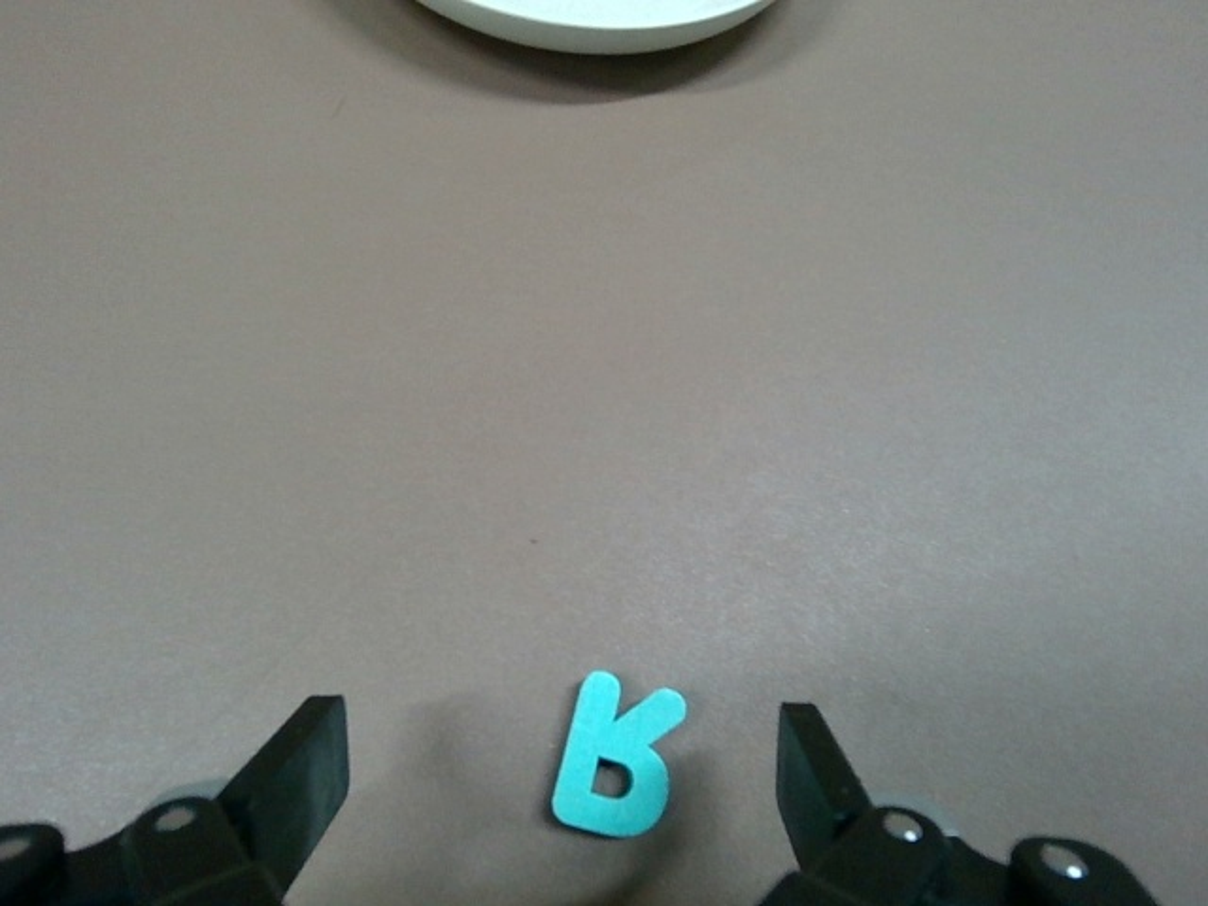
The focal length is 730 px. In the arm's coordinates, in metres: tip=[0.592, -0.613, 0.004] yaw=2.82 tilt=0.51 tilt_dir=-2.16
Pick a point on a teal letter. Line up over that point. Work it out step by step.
Teal letter: pixel (623, 740)
Where the gripper would land: (562, 738)
Gap right in the picture ≈ 0.014 m
Gap up in the picture ≈ -0.001 m
Picture right, in the arm's axes = (cos(yaw), sin(yaw)) = (cos(2.82), sin(2.82)) = (-0.949, 0.316)
Picture up, in the arm's axes = (-sin(yaw), cos(yaw)) = (-0.316, -0.949)
Move = gap right × picture right + gap up × picture up = 0.014 × (-0.949, 0.316) + (-0.001) × (-0.316, -0.949) = (-0.013, 0.005) m
New position = tip + move = (0.592, -0.613) + (-0.013, 0.005) = (0.579, -0.608) m
Distance to move = √((-0.013)² + 0.005²) = 0.014 m
Lined up already (within 0.02 m)? 0.014 < 0.02, so yes
